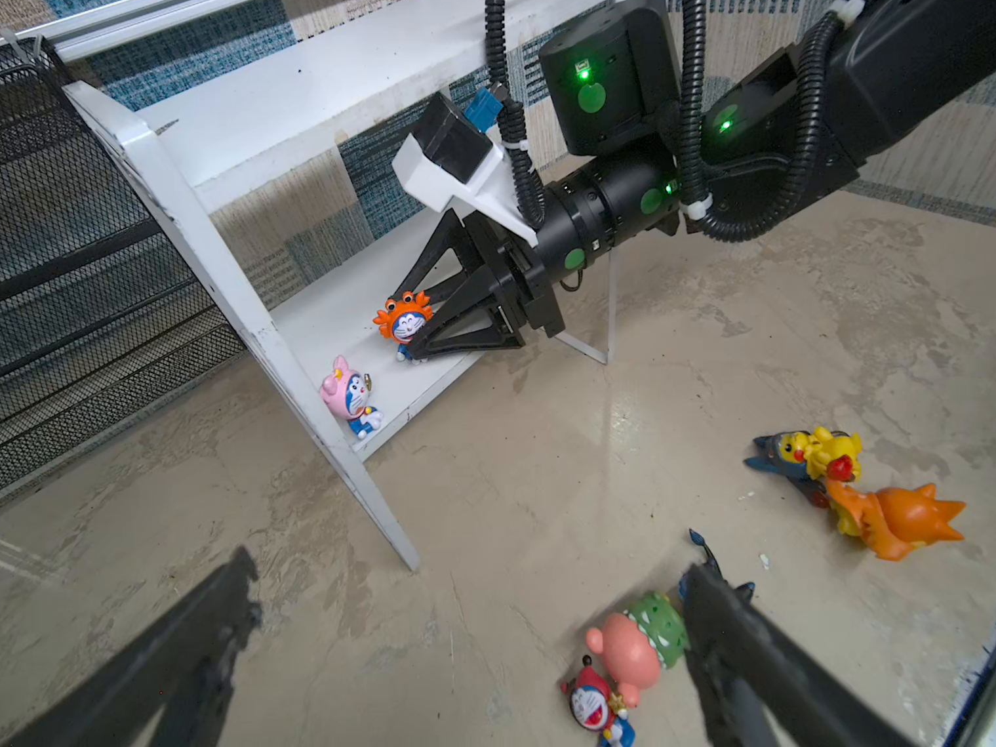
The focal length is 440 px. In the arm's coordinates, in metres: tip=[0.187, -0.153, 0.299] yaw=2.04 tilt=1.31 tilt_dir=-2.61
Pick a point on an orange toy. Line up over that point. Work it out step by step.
Orange toy: pixel (897, 519)
Where the gripper would land: below the picture
Error right in the picture ≈ 0.255 m
Error up in the picture ≈ 0.112 m
Picture right, in the arm's axes = (cos(yaw), sin(yaw)) = (cos(2.04), sin(2.04)) = (-0.452, 0.892)
Picture up, in the arm's axes = (-sin(yaw), cos(yaw)) = (-0.892, -0.452)
Move = error right × picture right + error up × picture up = 0.255 × (-0.452, 0.892) + 0.112 × (-0.892, -0.452) = (-0.215, 0.177) m
Target = tip + move = (0.187, -0.153) + (-0.215, 0.177) = (-0.028, 0.024) m
Distance to move = √((-0.215)² + 0.177²) = 0.278 m
Lined up to begin with (within 0.02 m)? 0.278 ≥ 0.02, so no
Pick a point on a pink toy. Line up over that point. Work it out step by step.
Pink toy: pixel (346, 387)
Where the gripper would land: below the picture
Error right in the picture ≈ -0.090 m
Error up in the picture ≈ 0.145 m
Picture right, in the arm's axes = (cos(yaw), sin(yaw)) = (cos(2.04), sin(2.04)) = (-0.452, 0.892)
Picture up, in the arm's axes = (-sin(yaw), cos(yaw)) = (-0.892, -0.452)
Move = error right × picture right + error up × picture up = -0.090 × (-0.452, 0.892) + 0.145 × (-0.892, -0.452) = (-0.089, -0.146) m
Target = tip + move = (0.187, -0.153) + (-0.089, -0.146) = (0.098, -0.299) m
Distance to move = √((-0.089)² + (-0.146)²) = 0.171 m
Lined up to begin with (within 0.02 m)? 0.171 ≥ 0.02, so no
